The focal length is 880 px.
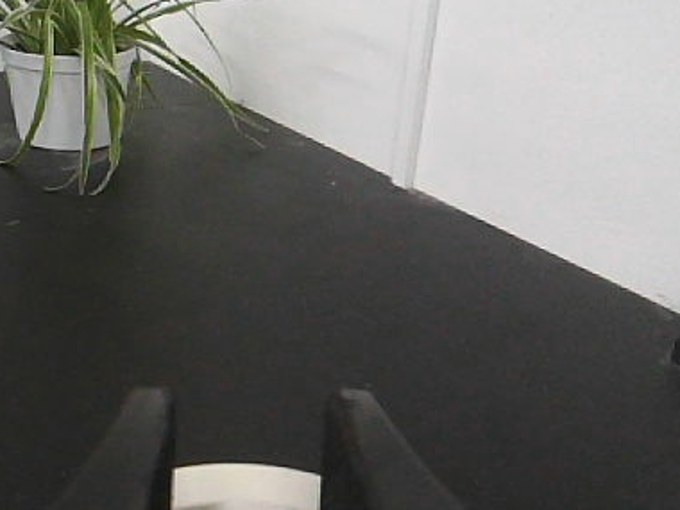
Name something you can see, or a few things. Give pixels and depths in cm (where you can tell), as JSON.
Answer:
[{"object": "potted plant", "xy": [74, 17], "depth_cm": 103.4}, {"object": "lid", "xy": [246, 487]}]

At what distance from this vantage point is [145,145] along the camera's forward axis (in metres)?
1.174

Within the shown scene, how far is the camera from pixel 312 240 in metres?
0.949

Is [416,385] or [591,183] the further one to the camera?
[591,183]

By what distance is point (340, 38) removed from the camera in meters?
1.192

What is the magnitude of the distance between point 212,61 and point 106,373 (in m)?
0.881

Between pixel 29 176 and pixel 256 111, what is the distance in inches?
17.36

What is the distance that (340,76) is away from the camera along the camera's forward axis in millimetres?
1207

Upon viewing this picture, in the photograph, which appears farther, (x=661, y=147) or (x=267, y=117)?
(x=267, y=117)

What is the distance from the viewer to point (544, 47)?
0.936 m

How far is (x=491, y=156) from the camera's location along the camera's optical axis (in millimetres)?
1022

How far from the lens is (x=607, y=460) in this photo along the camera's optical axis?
65.1cm

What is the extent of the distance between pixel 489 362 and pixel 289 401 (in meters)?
0.183

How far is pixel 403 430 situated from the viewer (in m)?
0.667

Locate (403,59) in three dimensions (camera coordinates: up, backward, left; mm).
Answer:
(240, -1105, -77)

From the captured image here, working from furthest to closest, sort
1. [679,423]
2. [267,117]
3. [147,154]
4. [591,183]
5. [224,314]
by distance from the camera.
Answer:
[267,117]
[147,154]
[591,183]
[224,314]
[679,423]

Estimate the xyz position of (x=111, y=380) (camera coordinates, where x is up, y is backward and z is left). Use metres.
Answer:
(-0.095, -0.672, 0.173)

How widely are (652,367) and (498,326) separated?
0.126 meters
